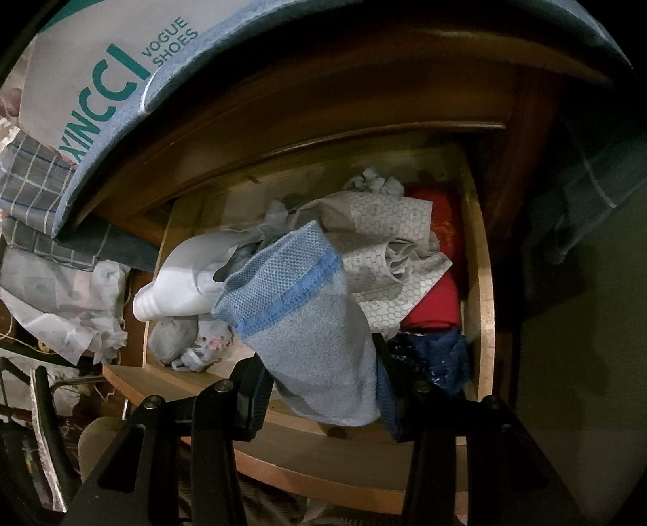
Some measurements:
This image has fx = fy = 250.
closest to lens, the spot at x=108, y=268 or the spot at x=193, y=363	The spot at x=193, y=363
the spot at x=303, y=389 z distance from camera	0.091 meters
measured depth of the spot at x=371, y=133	0.121 meters
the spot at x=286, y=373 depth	0.088 meters
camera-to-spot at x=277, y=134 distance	0.124 meters
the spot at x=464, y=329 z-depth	0.189 meters
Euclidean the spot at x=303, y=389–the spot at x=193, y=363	0.230 meters
